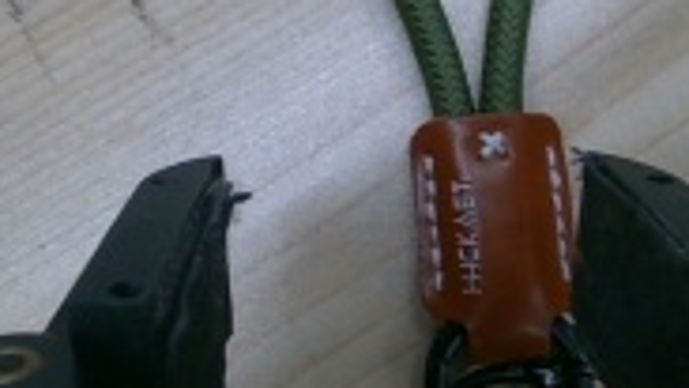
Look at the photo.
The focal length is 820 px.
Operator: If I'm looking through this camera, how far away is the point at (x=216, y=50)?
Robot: Roughly 0.145 m.
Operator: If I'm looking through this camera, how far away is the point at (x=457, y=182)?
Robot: Roughly 0.130 m.
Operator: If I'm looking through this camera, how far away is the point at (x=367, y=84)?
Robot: Roughly 0.143 m.
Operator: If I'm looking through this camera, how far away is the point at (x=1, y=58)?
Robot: Roughly 0.147 m.
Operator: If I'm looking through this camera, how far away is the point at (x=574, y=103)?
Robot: Roughly 0.141 m.
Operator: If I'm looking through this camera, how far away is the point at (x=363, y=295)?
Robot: Roughly 0.143 m.
